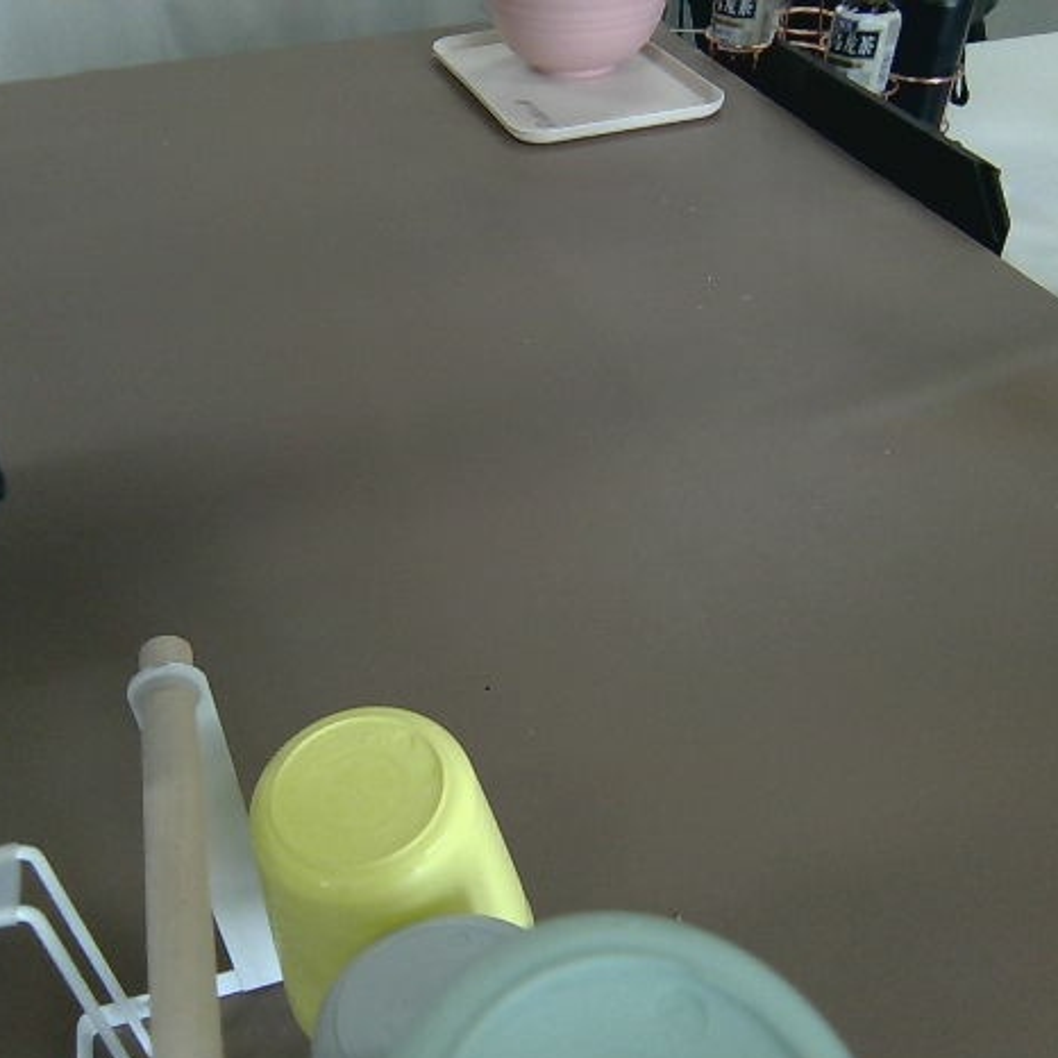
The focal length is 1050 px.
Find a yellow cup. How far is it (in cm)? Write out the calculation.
Position in the image: (375, 829)
Edges: (268, 901), (483, 793)
Size in the image = √((483 - 268)² + (901 - 793)²) = 241 px
True size ≈ 5.8 cm
Distance = focal length × true size / size in the image = 1050 × 5.8 / 241 = 25.3 cm
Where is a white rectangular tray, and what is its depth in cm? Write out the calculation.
Position in the image: (652, 89)
Edges: (461, 82), (721, 104)
Size in the image = √((721 - 461)² + (104 - 82)²) = 261 px
True size ≈ 26.3 cm
Distance = focal length × true size / size in the image = 1050 × 26.3 / 261 = 105.8 cm
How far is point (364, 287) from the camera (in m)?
0.778
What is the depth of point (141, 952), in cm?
39.9
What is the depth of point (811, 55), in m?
0.997
